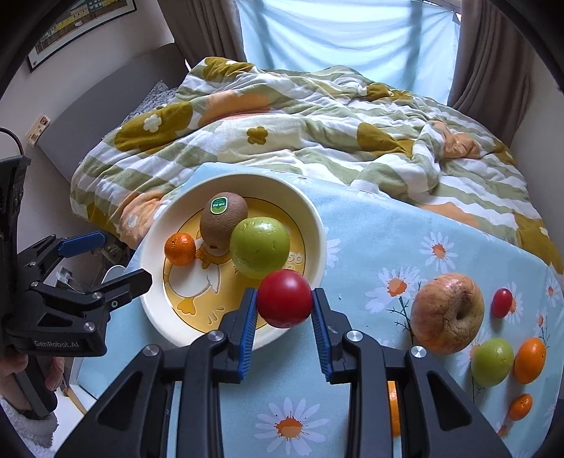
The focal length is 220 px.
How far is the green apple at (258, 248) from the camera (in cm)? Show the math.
Physical size ≈ 5.1 cm
Edges: (229, 248), (289, 248)
Size in pixels = 289 − 229 = 60 px
Depth = focal length × physical size / size in pixels = 220 × 5.1 / 60 = 18.7 cm
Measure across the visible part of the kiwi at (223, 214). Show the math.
Physical size ≈ 6.1 cm
Edges: (206, 243), (236, 194)
Size in pixels = √((236 − 206)² + (243 − 194)²) = 57 px
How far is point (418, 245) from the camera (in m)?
0.21
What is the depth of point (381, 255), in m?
0.21
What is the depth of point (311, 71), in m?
1.05
